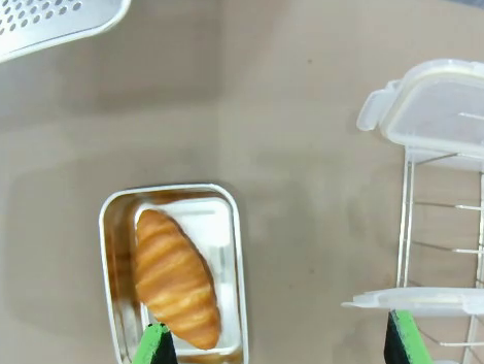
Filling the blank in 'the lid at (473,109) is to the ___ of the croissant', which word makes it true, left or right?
right

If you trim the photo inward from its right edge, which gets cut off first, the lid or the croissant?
the lid

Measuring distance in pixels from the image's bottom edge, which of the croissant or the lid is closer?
the croissant

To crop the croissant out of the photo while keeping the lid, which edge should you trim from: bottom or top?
bottom

